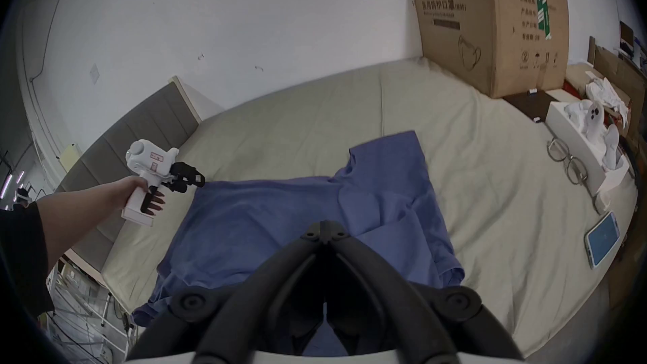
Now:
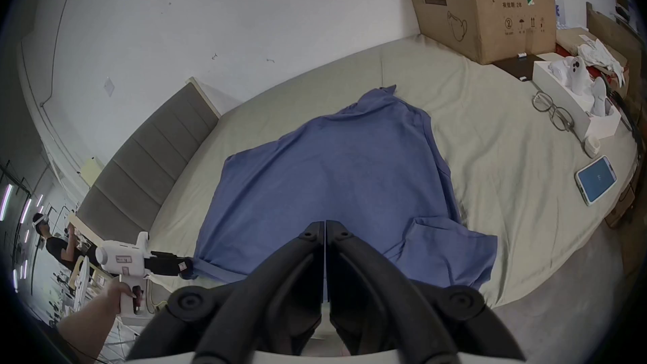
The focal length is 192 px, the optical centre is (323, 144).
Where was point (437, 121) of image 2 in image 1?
[447, 168]
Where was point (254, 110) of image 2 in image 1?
[235, 122]
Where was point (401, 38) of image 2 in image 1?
[402, 58]
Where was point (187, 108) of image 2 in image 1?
[165, 110]
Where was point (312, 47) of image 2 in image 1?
[306, 59]
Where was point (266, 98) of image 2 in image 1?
[250, 109]
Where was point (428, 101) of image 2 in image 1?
[436, 141]
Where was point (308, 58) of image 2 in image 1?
[300, 70]
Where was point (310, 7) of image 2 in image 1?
[309, 15]
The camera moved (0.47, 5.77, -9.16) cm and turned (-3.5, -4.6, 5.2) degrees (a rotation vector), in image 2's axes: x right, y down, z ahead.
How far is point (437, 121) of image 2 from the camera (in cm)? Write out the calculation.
Match in image 1: (447, 168)
Lens distortion: too large to triangulate
Depth by eye ≈ 40.2 cm
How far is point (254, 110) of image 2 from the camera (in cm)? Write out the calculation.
Match in image 1: (235, 122)
Lens distortion: small
Without the rotation = (235, 122) rotated by (3.5, 4.6, -5.2) degrees = (250, 118)
Shift in y = 118 - 110 = 8 px, too small to triangulate
Depth by eye ≈ 100.7 cm
